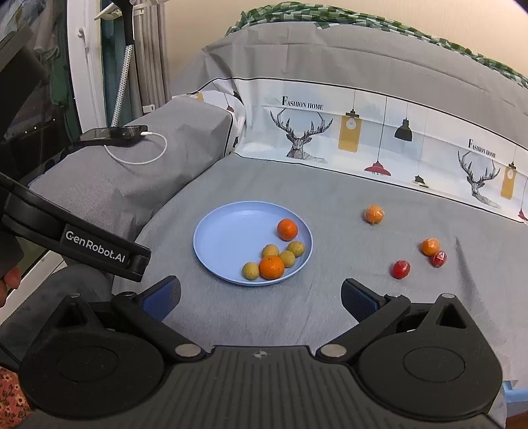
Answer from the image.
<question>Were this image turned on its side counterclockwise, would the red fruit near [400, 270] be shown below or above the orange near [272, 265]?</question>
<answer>above</answer>
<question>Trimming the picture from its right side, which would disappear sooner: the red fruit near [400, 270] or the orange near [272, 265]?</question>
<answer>the red fruit</answer>
